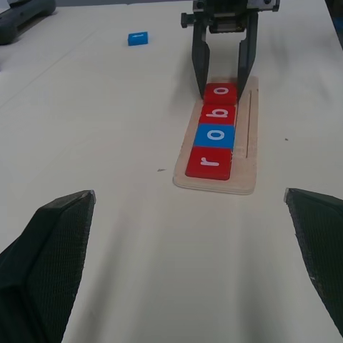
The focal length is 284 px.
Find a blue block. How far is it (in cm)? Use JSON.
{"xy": [138, 38], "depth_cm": 47.4}
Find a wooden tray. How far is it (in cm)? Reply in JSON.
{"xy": [251, 136], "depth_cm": 27.8}
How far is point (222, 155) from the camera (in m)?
0.255
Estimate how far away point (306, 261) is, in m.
0.089
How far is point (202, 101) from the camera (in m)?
0.331
